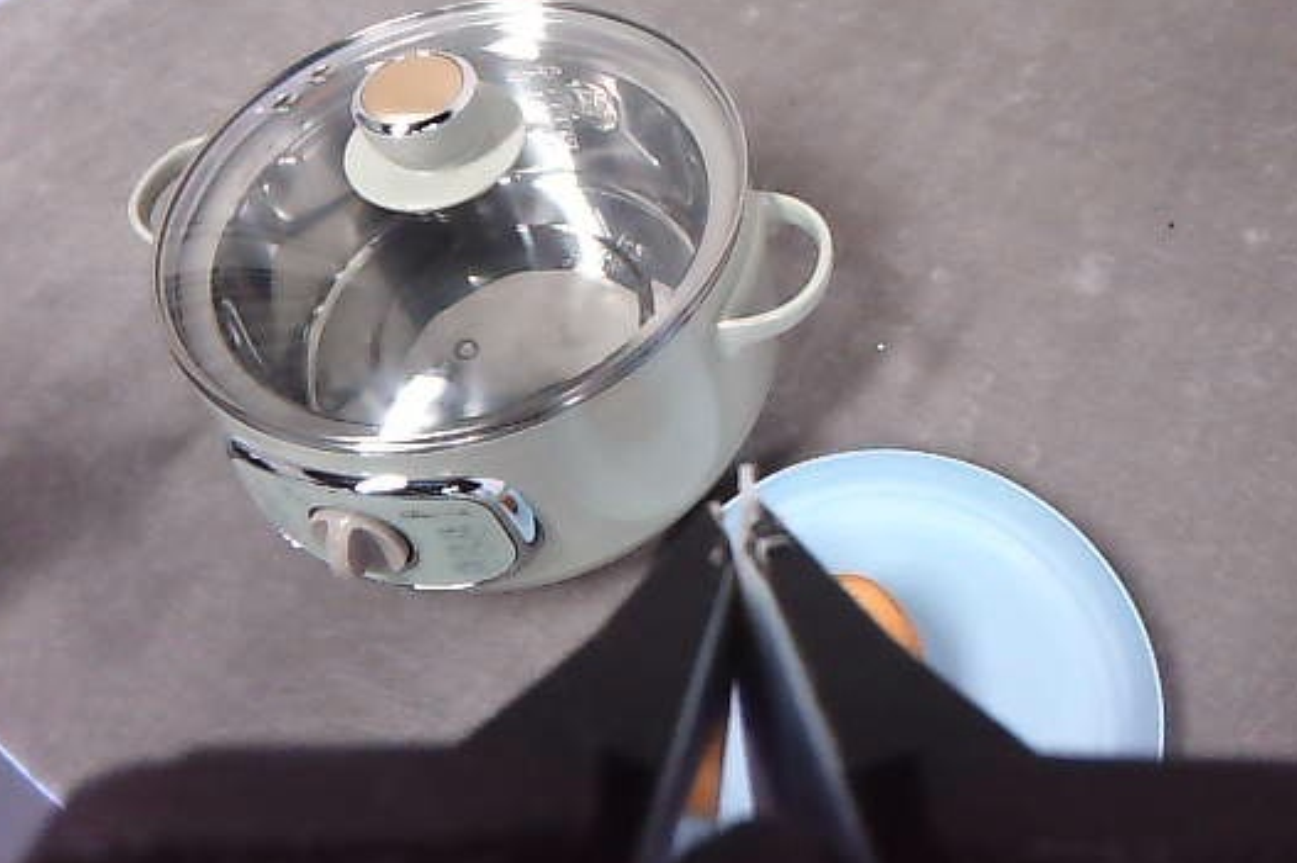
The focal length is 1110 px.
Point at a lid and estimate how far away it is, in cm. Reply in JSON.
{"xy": [383, 299], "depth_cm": 53.8}
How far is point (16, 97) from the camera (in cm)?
74.0
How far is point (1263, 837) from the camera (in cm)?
5.4
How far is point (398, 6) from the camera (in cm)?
76.1
